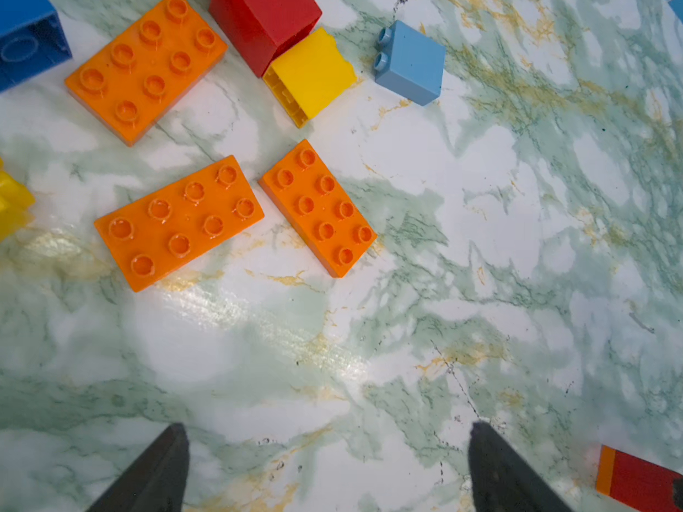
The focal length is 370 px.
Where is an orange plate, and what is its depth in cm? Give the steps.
Location: (136, 77)
Endpoints: (95, 116), (198, 15)
Span in pixels = √((198 − 95)² + (116 − 15)²) = 144 px
Actual span ≈ 6.5 cm
Distance = focal length × actual span ÷ span in pixels = 370 × 6.5 ÷ 144 = 16.7 cm
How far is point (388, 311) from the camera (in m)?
0.22
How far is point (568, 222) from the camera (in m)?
0.30
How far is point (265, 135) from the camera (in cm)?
19.3
